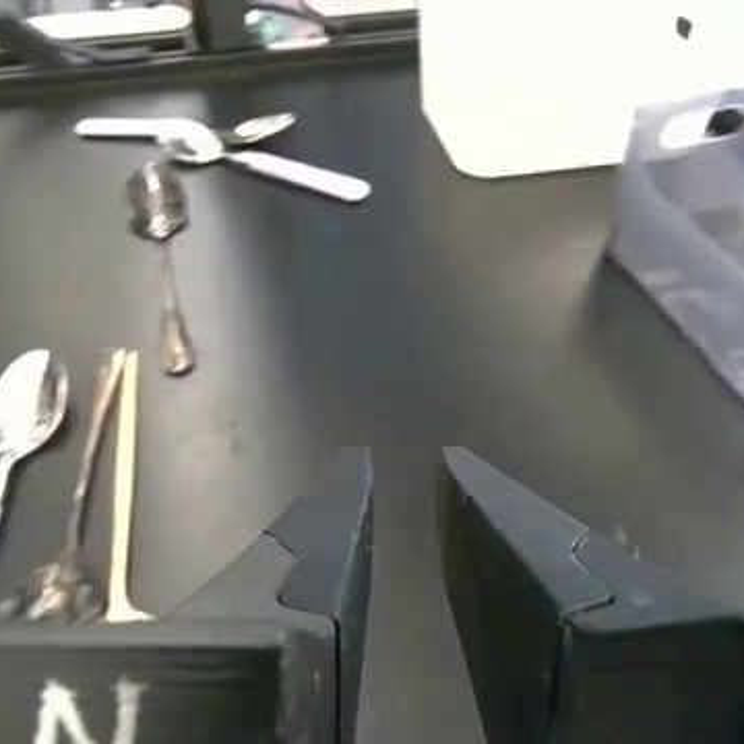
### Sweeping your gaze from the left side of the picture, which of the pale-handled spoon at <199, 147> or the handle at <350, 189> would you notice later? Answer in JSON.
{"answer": "the handle"}

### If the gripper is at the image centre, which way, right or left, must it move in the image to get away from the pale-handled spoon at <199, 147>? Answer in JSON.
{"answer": "right"}

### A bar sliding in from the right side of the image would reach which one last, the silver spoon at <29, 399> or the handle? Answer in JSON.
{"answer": "the silver spoon"}

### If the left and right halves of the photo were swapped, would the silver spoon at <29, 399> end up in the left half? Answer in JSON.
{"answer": "no"}

